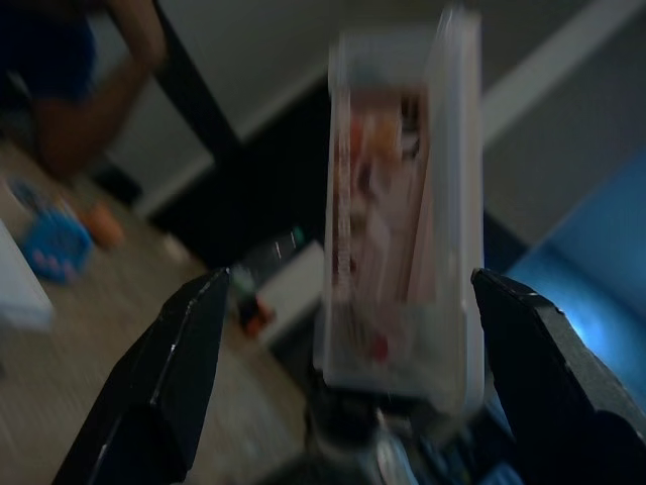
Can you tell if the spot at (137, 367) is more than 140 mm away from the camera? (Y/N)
N

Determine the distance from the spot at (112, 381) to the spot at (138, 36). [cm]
65.3 cm

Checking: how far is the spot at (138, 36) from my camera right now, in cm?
58.7 cm

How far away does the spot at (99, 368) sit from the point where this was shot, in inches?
12.9 in

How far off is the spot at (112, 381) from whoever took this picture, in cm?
6.9 cm

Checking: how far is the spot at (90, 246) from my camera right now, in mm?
413 mm

